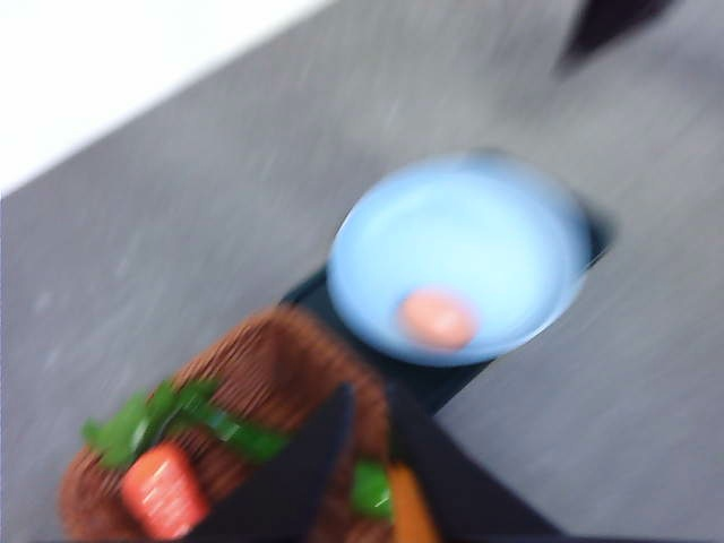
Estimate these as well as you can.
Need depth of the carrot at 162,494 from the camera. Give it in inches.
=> 12.4in
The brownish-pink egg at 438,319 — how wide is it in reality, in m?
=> 0.061m
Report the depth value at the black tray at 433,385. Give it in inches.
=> 15.4in
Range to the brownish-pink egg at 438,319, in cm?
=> 38.6cm
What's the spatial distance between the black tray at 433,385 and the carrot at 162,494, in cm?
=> 19.7cm
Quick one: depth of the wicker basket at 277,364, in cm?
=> 39.6cm
